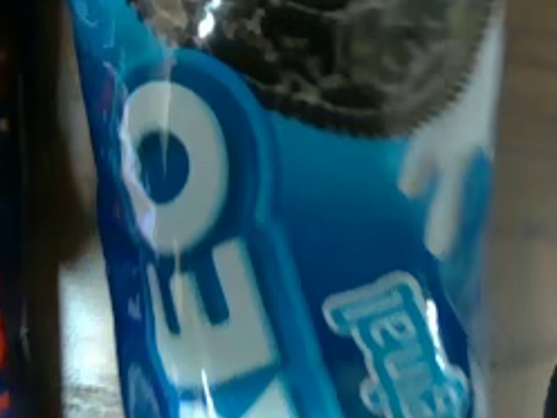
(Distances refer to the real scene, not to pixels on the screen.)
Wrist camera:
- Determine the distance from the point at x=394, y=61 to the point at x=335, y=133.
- 0.8 cm
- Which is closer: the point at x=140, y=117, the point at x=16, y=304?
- the point at x=140, y=117
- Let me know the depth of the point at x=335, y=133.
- 6.2 cm
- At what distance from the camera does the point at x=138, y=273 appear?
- 7.4 cm
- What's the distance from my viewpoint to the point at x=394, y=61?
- 6.1 cm
